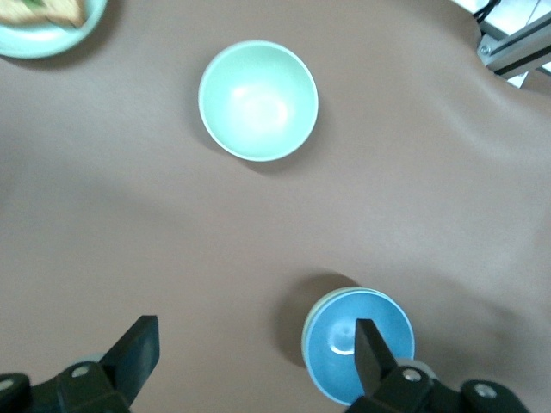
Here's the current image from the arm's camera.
Measured point to point, the surface at <536, 357> and the surface at <514, 257> are 154 millimetres apart.
Measured in 3D, the distance from the surface at <340, 179> to the surface at <17, 104> is 416 millimetres.
Seen from the camera, the surface at <491, 308> lies at a depth of 476 millimetres.
